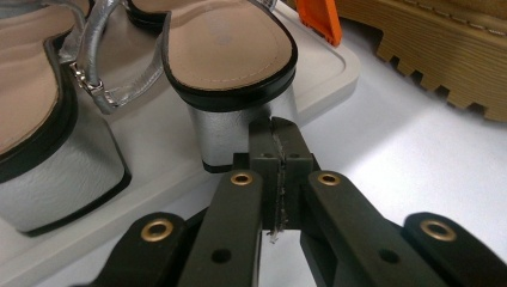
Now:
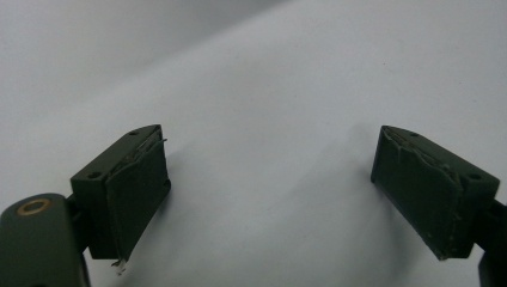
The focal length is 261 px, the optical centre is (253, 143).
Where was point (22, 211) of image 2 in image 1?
on the gripper
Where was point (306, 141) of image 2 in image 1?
out of view
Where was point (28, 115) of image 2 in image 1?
out of view
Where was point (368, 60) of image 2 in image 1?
out of view
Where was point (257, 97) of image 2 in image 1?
out of view
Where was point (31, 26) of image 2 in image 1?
out of view
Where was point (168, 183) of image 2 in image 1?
on the gripper
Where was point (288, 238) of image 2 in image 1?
out of view
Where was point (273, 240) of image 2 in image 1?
out of view
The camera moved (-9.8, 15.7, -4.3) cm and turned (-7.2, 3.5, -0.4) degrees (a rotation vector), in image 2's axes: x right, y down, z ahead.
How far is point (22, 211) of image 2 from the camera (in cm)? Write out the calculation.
In image 1: it moves with the camera, so can't triangulate
Depth by eye ≈ 5.8 cm
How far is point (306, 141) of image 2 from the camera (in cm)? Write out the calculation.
In image 1: out of view, so can't triangulate
Depth by eye ≈ 10.9 cm
